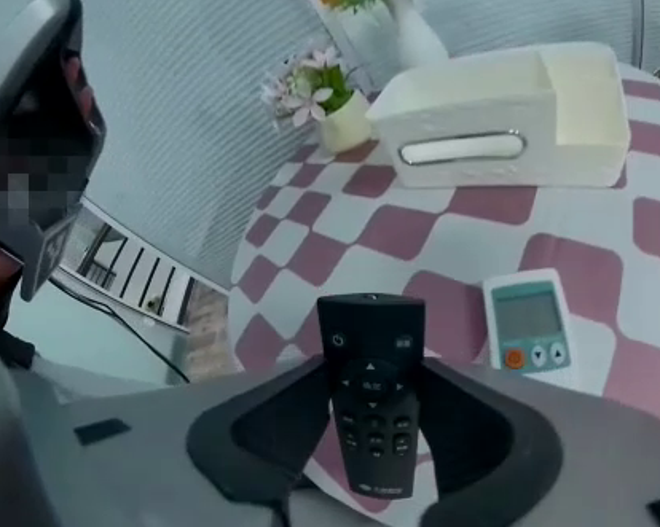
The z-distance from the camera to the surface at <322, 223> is 34.4 centimetres.
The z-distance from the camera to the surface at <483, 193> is 21.2 centimetres.
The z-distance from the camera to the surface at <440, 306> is 19.2 centimetres.
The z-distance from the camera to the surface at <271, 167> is 73.5 centimetres.
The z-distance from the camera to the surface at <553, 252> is 14.7 centimetres.
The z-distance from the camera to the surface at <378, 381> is 9.9 centimetres.
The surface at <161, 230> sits 92.2 centimetres from the camera.
